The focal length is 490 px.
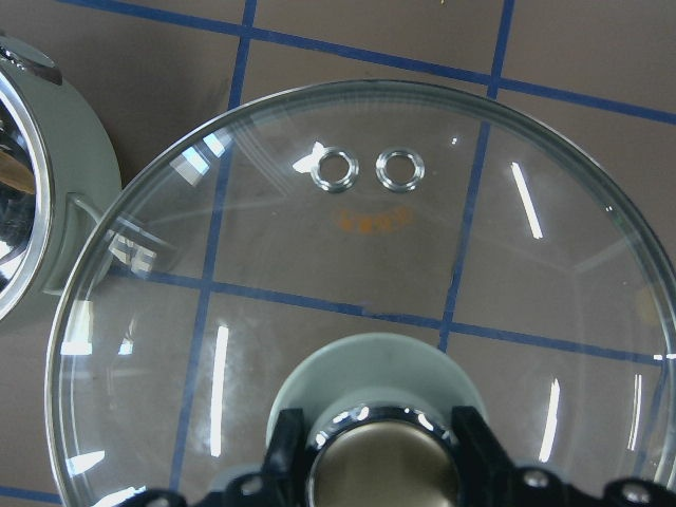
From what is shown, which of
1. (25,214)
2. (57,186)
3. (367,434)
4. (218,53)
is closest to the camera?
(367,434)

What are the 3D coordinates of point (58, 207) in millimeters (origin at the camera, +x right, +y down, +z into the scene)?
(-191, -29, 325)

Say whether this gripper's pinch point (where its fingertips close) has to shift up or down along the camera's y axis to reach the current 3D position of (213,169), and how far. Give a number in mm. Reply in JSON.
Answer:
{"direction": "up", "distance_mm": 94}

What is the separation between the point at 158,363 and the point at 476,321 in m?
0.369

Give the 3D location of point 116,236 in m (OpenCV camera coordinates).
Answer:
(-0.092, -0.006, 0.198)

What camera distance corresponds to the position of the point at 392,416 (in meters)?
0.129

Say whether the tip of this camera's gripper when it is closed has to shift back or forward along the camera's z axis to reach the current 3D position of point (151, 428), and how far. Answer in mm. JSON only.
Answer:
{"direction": "forward", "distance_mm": 59}

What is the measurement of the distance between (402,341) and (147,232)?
0.118 metres

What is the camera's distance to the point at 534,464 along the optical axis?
0.871 ft

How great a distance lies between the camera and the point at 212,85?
0.449 metres

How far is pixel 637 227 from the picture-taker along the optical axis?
195mm

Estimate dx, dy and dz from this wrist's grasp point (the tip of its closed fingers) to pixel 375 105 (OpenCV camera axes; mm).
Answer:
(1, -117, 31)

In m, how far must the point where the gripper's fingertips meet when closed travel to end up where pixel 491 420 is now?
0.201

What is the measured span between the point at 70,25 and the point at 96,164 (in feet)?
0.532

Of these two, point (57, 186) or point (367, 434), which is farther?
point (57, 186)

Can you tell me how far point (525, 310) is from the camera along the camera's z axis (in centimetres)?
43.6

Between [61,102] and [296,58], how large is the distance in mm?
200

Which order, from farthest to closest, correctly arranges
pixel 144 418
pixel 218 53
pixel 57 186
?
pixel 218 53 → pixel 57 186 → pixel 144 418

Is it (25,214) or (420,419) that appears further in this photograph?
(25,214)

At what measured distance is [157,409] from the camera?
0.729 ft

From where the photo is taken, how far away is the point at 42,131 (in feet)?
1.046

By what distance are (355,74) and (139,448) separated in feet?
1.183

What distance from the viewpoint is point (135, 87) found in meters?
0.446

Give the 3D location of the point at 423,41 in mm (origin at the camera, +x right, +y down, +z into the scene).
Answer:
(73, -194, 453)

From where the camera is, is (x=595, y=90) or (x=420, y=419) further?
(x=595, y=90)

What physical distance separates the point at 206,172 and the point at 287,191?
3.6 cm

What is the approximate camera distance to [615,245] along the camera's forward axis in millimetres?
202
